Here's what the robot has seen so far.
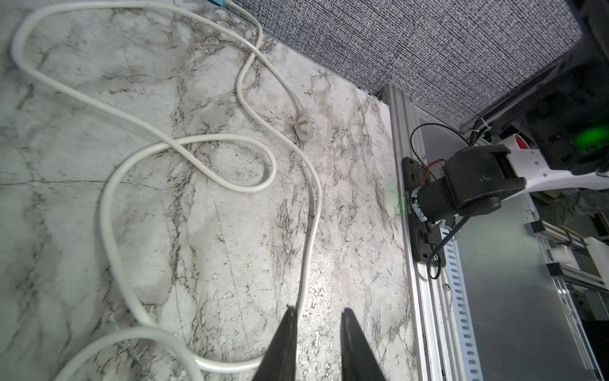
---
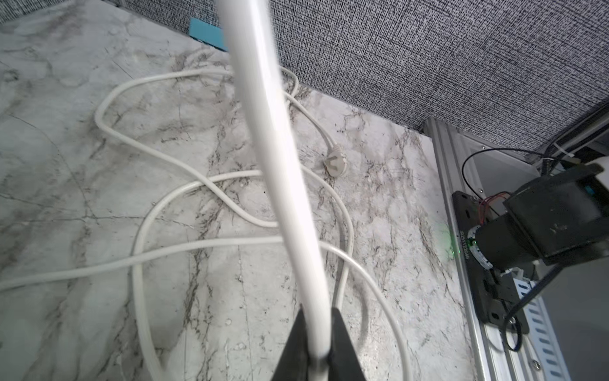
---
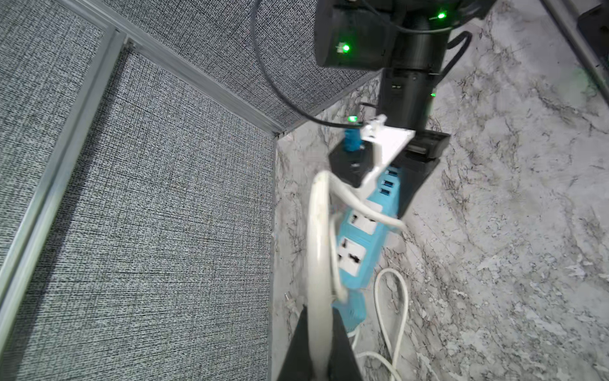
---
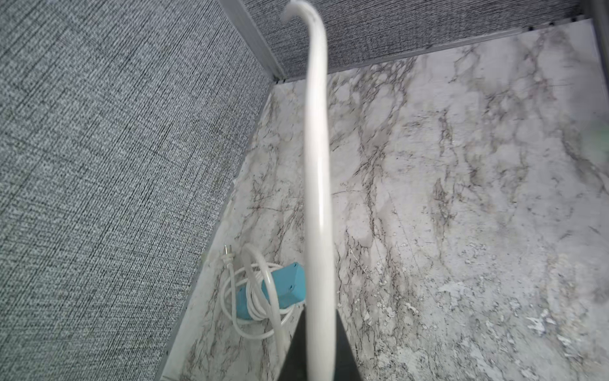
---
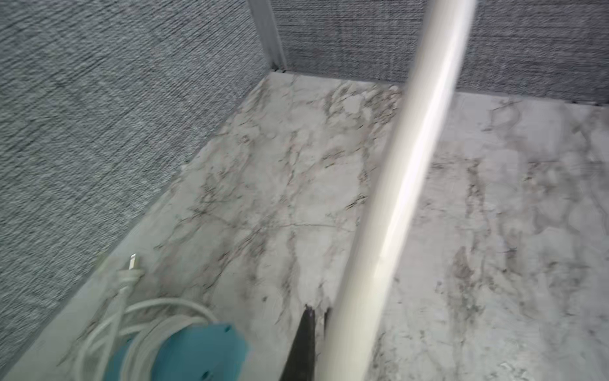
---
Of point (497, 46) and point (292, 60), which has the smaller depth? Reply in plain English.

That's point (497, 46).

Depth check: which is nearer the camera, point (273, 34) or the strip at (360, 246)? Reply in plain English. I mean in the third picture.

I'd say the strip at (360, 246).

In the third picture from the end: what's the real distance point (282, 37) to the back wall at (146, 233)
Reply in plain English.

approx 534 millimetres

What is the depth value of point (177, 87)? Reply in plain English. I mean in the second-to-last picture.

Close to 508 millimetres.

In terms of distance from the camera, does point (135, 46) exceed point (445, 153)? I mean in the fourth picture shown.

Yes.

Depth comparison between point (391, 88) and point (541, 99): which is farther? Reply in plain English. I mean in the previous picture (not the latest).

Point (391, 88), it's more distant.

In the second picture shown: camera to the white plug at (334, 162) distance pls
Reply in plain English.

Roughly 315 millimetres.

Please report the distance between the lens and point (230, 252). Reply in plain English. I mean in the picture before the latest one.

492 millimetres or so.

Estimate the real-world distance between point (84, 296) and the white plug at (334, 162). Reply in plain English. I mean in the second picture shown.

Around 284 millimetres, point to point.

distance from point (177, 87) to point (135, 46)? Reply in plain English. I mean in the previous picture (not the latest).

Around 89 millimetres.

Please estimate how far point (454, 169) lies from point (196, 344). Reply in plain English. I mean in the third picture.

Somewhere around 636 millimetres.

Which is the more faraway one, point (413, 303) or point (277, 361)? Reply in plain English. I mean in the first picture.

It would be point (413, 303).

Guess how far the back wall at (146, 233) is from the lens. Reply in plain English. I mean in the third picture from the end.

Depth: 485 millimetres.

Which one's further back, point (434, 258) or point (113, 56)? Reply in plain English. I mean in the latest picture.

The farther one is point (113, 56).

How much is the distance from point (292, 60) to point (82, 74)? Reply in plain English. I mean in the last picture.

Approximately 430 millimetres.

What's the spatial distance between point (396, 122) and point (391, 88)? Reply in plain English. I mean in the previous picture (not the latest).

It's about 92 millimetres.

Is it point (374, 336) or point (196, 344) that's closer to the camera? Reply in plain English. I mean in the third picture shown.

The closer one is point (374, 336).

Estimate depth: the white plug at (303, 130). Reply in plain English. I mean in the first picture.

The depth is 331 millimetres.

